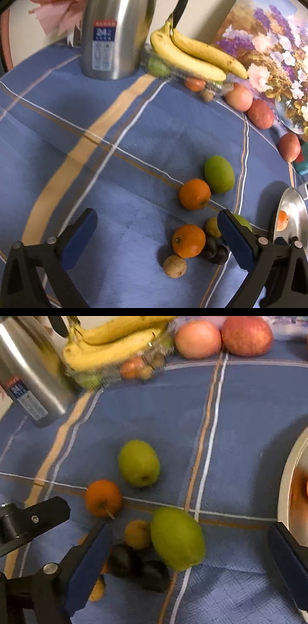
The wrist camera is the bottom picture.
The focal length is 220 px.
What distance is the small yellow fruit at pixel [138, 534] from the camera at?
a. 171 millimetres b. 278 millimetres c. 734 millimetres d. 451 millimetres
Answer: a
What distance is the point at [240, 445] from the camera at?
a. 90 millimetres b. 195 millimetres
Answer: b
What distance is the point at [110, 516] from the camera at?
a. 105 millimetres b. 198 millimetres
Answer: b
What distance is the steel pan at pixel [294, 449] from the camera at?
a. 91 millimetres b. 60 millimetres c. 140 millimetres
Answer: c
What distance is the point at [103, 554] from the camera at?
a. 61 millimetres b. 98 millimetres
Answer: b
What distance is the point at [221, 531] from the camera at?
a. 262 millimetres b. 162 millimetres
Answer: b
